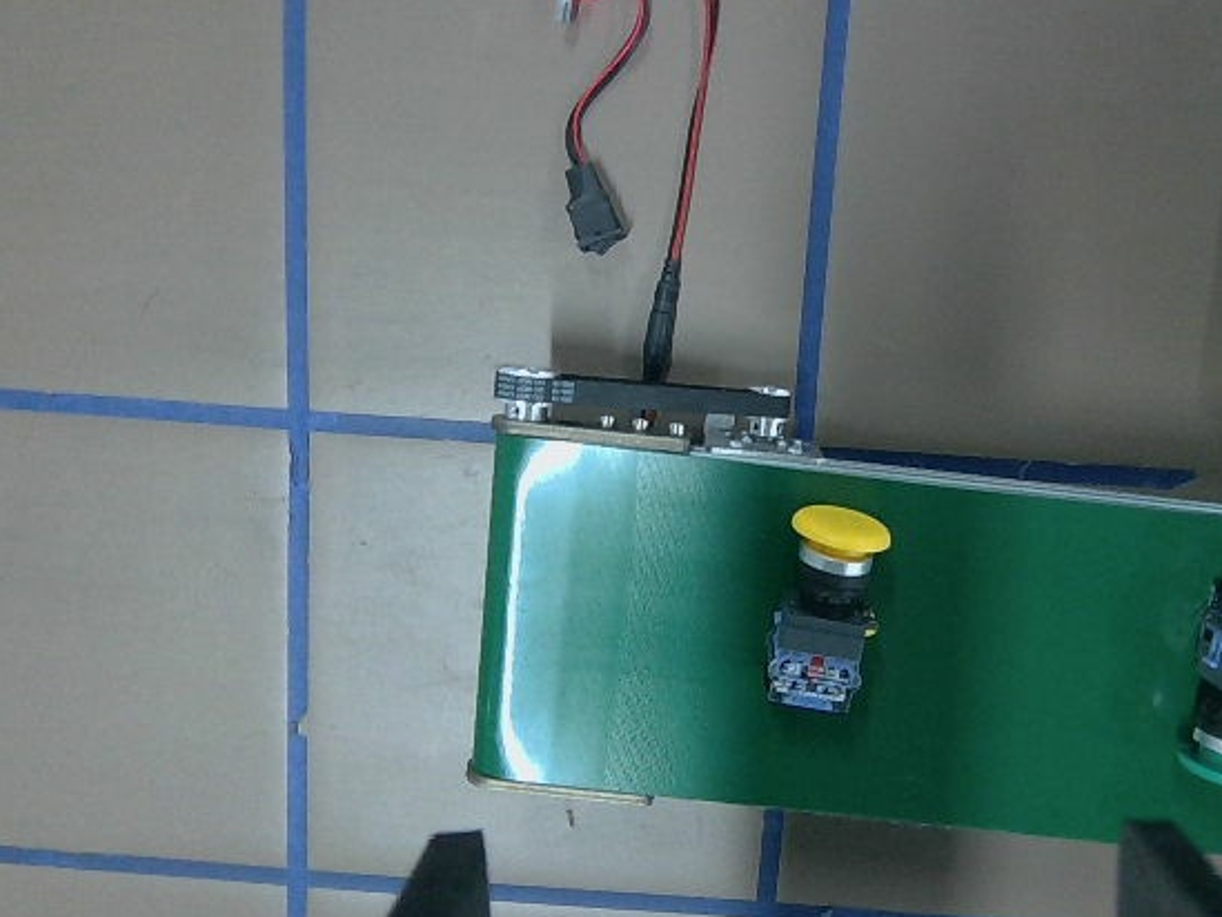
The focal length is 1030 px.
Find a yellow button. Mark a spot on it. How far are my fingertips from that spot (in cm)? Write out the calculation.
Where the fingertips would meet: pixel (794, 848), depth ≈ 16.0 cm
Yellow button: pixel (838, 530), depth ≈ 40.6 cm
Ahead = object depth - fingertip depth = 40.6 - 16.0 = 24.6 cm
Right of the fingertips ≈ 3.6 cm
Down from the fingertips ≈ -3.7 cm
Straight-line distance = √(ahead² + right² + down²) = √(24.6² + 3.6² + (-3.7)²) = 25.1 cm
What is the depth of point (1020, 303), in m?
0.476
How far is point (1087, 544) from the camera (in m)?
0.419
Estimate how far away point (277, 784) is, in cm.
52.0
